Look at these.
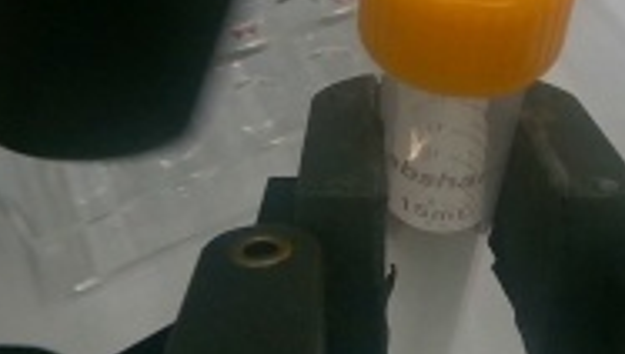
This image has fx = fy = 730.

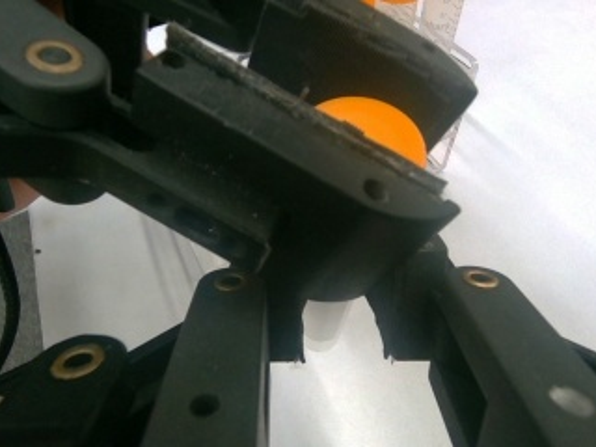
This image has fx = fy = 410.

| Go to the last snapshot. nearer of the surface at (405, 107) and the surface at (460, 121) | the surface at (405, 107) |
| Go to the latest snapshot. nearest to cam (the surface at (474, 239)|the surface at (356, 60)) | the surface at (356, 60) |
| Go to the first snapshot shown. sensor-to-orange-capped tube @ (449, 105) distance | 7cm |
